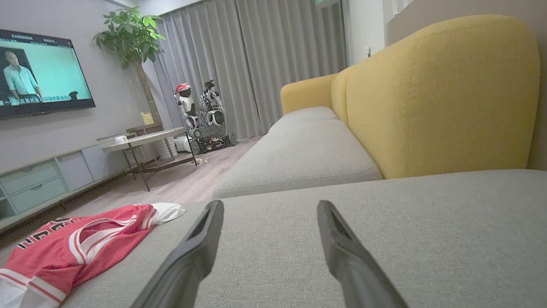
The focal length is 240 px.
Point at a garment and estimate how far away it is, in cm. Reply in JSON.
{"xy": [21, 79], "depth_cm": 196.0}
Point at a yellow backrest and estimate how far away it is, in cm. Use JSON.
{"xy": [442, 92], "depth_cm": 52.8}
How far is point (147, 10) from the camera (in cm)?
350.1
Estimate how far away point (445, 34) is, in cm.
50.6
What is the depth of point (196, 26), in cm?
349.6
